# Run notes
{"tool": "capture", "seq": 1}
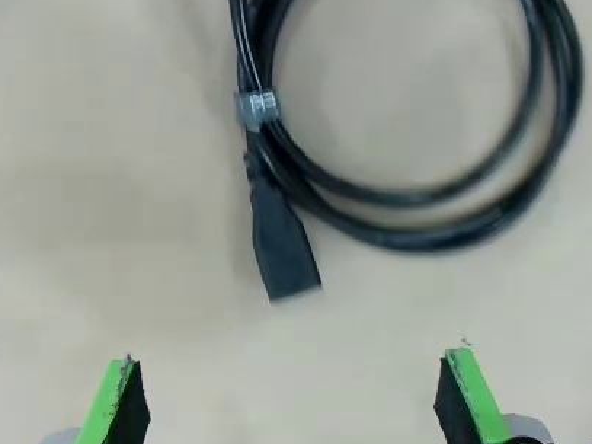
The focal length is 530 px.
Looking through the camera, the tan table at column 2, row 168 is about 0.205 m away.
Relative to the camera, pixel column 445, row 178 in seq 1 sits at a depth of 0.223 m.
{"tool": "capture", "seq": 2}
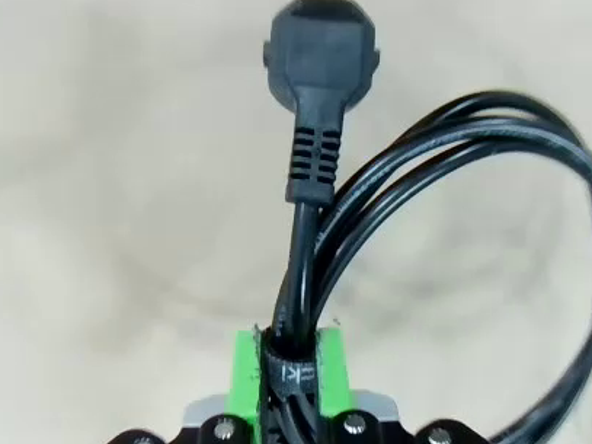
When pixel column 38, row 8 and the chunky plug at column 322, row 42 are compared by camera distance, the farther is pixel column 38, row 8.
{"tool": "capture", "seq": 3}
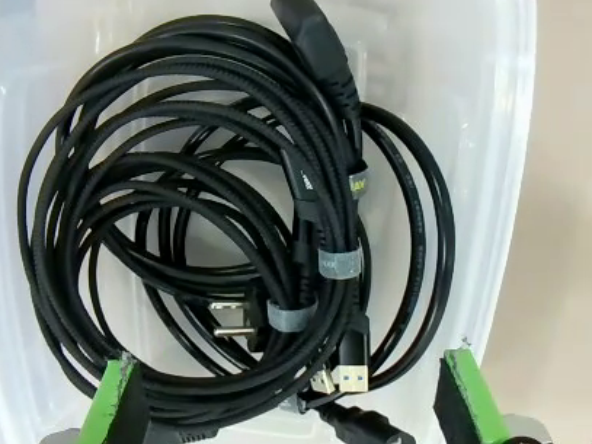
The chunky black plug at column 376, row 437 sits 0.201 m from the camera.
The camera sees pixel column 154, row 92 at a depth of 0.244 m.
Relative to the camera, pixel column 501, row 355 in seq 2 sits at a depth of 0.275 m.
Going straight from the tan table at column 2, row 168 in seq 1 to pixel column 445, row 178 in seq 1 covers 0.195 m.
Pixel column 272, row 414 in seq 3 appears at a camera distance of 0.326 m.
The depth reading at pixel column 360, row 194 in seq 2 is 0.145 m.
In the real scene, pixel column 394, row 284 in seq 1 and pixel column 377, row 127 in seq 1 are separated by 0.069 m, point to point.
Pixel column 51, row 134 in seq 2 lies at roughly 0.237 m from the camera.
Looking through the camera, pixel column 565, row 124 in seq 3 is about 0.255 m away.
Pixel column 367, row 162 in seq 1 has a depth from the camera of 0.219 m.
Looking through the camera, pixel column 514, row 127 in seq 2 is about 0.151 m away.
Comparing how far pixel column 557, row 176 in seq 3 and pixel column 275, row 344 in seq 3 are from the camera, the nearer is pixel column 275, row 344 in seq 3.
